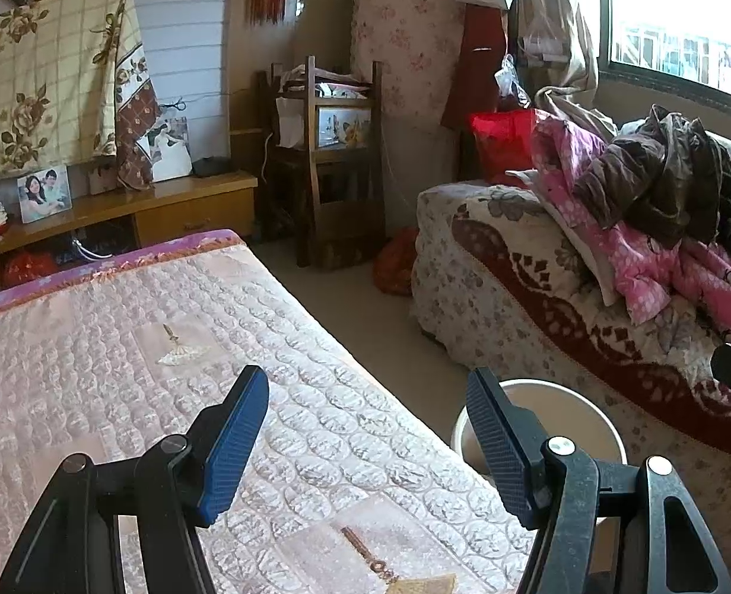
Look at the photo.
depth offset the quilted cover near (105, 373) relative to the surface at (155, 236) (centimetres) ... -92.2
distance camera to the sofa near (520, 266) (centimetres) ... 76.7
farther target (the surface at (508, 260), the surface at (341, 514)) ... surface at (508, 260)
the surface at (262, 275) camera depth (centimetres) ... 61.9
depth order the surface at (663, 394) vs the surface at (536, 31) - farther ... surface at (536, 31)
